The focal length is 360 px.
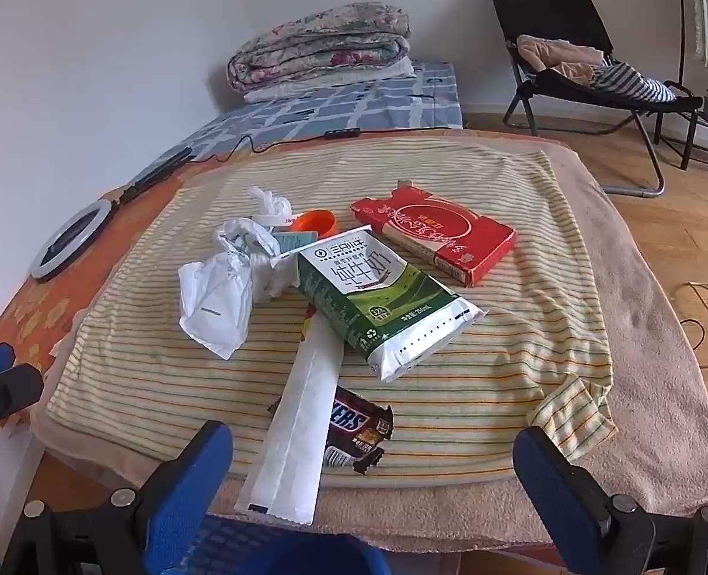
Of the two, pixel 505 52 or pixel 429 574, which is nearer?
pixel 429 574

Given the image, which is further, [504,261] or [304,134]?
[304,134]

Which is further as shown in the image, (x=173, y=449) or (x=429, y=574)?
(x=429, y=574)

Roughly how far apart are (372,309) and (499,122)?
5.518 feet

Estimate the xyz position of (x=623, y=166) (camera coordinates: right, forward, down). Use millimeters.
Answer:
(1063, 1085, -518)

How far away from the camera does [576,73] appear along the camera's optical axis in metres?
0.896

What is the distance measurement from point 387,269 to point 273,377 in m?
0.118

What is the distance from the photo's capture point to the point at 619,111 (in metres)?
1.303

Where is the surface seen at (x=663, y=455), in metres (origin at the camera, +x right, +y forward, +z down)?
(0.210, 0.155, 0.108)

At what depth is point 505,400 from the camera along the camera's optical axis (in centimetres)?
21.3

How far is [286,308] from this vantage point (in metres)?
0.307

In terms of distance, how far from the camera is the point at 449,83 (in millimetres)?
1037

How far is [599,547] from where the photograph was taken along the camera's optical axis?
0.155ft

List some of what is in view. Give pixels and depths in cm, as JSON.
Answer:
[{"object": "crumpled white plastic bag", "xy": [217, 289], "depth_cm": 29.3}, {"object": "flat red cardboard box", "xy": [436, 231], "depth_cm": 31.7}, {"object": "green-and-white milk carton", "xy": [384, 296], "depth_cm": 25.0}, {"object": "brown chocolate-bar wrapper", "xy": [361, 429], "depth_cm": 21.1}, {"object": "long white paper sleeve", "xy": [303, 412], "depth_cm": 19.8}, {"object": "orange plastic cap", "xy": [317, 220], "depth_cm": 37.0}]

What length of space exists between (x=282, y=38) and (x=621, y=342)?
1.432m

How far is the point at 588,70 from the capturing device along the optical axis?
0.872 m

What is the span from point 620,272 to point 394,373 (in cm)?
25.4

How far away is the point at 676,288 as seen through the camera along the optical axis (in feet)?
2.040
